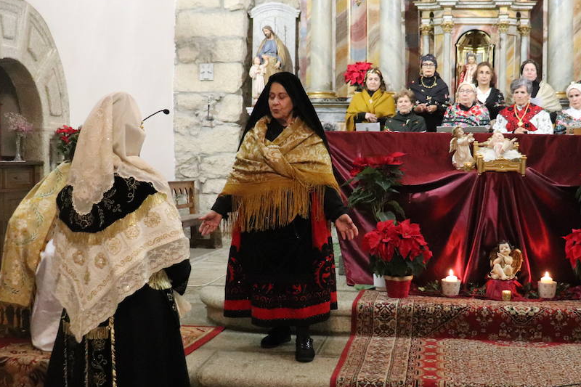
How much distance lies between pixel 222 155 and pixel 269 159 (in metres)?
5.55

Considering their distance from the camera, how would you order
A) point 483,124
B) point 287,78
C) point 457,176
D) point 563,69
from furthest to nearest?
point 563,69, point 483,124, point 457,176, point 287,78

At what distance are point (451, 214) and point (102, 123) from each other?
306 centimetres

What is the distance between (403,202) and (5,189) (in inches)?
122

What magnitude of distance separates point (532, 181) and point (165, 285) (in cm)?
308

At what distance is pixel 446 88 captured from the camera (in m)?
7.39

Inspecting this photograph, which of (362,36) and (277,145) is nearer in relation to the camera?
(277,145)

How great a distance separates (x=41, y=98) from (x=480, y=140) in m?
3.50

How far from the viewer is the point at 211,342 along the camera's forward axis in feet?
14.4

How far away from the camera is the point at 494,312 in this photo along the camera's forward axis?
443cm

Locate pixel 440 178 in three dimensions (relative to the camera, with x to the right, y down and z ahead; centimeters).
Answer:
(98, -10, 510)

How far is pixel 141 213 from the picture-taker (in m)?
2.67

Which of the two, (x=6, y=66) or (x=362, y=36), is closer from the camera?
(x=6, y=66)

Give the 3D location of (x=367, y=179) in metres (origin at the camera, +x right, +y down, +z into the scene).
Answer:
(0.50, -0.09, 5.06)

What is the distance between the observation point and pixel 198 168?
9504 mm

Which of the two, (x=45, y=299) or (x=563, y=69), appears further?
(x=563, y=69)

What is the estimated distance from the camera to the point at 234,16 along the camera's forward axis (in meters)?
9.37

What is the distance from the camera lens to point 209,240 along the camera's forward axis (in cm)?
865

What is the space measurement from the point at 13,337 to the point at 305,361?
5.57 ft

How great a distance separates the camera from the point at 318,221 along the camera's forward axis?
3979 millimetres

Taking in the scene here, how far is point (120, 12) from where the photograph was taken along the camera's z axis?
7992 millimetres

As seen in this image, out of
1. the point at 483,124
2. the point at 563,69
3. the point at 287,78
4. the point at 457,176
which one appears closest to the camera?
the point at 287,78

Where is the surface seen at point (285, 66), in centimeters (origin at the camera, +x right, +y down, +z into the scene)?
(-5, -148, 926)
